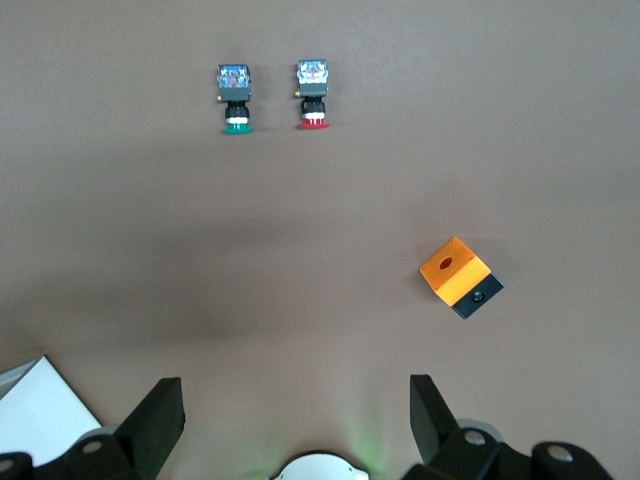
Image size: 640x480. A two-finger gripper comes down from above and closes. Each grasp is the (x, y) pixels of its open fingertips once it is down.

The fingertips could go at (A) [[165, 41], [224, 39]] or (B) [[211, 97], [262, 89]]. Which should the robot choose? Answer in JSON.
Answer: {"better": "B", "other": "misses"}

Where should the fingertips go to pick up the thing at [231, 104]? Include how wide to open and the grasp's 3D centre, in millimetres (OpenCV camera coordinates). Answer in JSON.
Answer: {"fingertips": [[213, 99], [260, 99]], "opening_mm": 58, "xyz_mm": [-105, -175, 473]}

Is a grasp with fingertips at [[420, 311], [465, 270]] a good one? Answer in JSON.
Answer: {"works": false, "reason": "finger_hits_object"}

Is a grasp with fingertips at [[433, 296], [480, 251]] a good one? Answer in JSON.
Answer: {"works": true}

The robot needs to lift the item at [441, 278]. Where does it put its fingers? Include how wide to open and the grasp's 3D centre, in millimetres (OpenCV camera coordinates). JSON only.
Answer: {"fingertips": [[433, 295], [492, 265]], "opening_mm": 90, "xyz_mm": [195, 54, 536]}

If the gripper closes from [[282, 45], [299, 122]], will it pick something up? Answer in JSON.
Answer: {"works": false, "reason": "finger_hits_object"}

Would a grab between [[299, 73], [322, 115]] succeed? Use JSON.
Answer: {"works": false, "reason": "too_narrow"}

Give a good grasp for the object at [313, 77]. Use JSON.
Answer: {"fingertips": [[288, 95], [334, 93]]}

